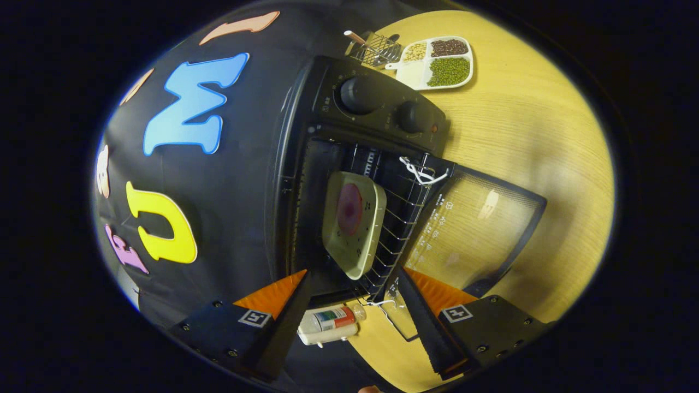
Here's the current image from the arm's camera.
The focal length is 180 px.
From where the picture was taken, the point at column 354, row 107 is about 12 centimetres away.
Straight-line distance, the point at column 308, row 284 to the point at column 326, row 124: 15 centimetres.
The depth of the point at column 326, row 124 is 13 centimetres.
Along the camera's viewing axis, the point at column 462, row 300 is 7 centimetres out.
